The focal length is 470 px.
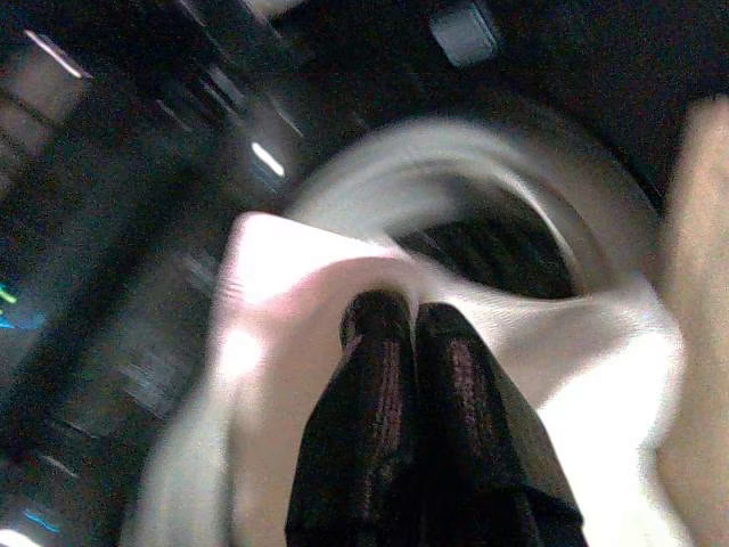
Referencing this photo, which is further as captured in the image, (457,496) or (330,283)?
(330,283)

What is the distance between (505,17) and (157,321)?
357mm

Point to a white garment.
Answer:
(284,296)

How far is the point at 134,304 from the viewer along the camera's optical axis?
38.3 cm

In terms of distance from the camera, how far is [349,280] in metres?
0.104

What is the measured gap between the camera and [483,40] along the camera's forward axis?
327 millimetres

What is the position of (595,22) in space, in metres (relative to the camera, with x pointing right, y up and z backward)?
(0.134, 0.152, -0.267)

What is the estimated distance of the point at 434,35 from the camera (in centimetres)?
35.2

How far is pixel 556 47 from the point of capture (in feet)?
0.966

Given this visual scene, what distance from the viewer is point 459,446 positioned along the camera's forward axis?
5.9 cm

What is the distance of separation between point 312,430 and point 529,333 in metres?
0.060

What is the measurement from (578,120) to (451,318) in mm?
278

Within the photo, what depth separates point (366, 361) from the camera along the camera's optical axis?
0.068 m

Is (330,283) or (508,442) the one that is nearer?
(508,442)

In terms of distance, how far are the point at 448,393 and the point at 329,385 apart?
0.69 inches

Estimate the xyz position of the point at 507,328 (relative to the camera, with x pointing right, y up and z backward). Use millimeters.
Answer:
(32, -12, -106)

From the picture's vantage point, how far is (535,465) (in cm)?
5.8
